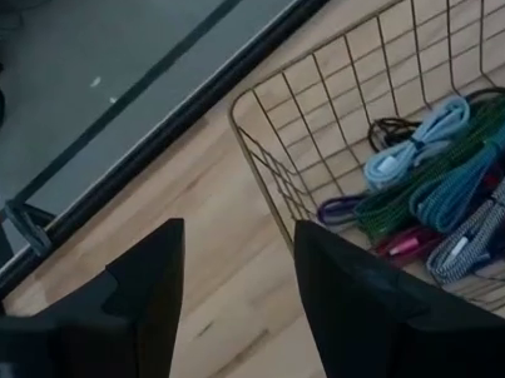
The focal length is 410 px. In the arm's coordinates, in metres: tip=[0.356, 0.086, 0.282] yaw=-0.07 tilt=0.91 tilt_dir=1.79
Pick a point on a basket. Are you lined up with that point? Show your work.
Basket: at (499, 23)
Going straight down, the gripper lands at: (340, 348)
Offset right in the picture ≈ 0.202 m
Offset up in the picture ≈ 0.290 m
Picture right, in the arm's axes = (cos(yaw), sin(yaw)) = (cos(-0.07), sin(-0.07)) = (0.998, -0.070)
Picture up, in the arm's axes = (-sin(yaw), cos(yaw)) = (0.070, 0.998)
Move = offset right × picture right + offset up × picture up = 0.202 × (0.998, -0.070) + 0.290 × (0.070, 0.998) = (0.222, 0.275) m
Goal = tip + move = (0.356, 0.086) + (0.222, 0.275) = (0.578, 0.361) m
Distance to move = √(0.222² + 0.275²) = 0.353 m
Lined up (within 0.02 m)? 0.353 ≥ 0.02, so no
